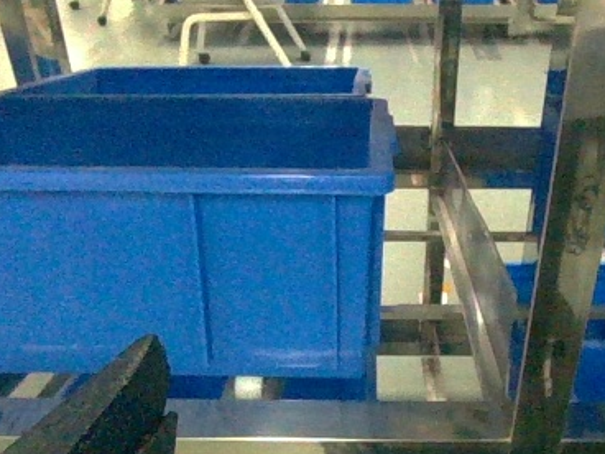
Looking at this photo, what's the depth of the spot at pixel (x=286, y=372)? 52.1 centimetres
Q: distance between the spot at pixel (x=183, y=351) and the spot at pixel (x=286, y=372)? 8.0 centimetres
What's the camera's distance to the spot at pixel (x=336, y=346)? 50.4 centimetres
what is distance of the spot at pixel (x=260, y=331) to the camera 51.0 centimetres
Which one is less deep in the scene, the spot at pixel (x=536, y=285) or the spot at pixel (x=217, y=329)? The spot at pixel (x=536, y=285)
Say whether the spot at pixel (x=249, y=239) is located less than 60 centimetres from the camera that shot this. Yes
